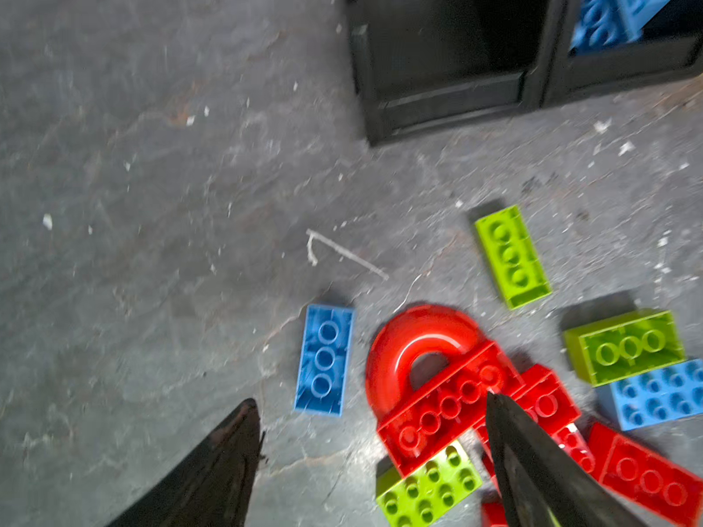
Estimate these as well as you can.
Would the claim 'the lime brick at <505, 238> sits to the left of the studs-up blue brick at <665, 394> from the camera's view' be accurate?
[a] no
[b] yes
b
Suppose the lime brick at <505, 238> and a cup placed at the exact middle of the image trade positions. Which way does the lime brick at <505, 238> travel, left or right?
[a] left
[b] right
a
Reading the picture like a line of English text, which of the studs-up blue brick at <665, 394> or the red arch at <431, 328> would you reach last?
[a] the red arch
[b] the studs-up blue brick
b
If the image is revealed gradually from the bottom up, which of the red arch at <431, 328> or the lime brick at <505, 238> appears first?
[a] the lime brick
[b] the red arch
b
